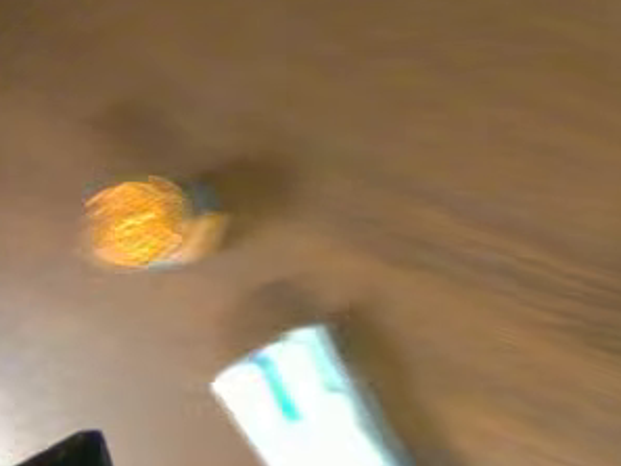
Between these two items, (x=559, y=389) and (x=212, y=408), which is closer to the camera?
(x=559, y=389)

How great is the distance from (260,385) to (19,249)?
15.2cm

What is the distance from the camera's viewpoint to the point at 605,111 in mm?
335

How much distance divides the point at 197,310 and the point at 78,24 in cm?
16.9

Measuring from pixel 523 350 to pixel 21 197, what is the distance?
277mm

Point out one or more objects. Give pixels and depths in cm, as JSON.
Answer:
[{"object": "small yellow bottle", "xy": [141, 224], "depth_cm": 32.8}]

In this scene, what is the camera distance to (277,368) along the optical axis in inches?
13.52

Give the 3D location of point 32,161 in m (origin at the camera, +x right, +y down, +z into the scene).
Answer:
(-0.144, -0.038, 0.397)

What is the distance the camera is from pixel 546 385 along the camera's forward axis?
333mm

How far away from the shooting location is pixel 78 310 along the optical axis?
0.39 meters

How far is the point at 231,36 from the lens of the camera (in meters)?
0.38

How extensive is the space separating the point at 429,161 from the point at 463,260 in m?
0.06

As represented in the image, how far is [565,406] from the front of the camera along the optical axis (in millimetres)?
330

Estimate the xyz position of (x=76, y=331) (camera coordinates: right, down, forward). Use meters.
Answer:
(-0.119, 0.051, 0.386)

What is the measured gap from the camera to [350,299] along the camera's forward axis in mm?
357

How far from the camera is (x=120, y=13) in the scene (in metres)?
0.39
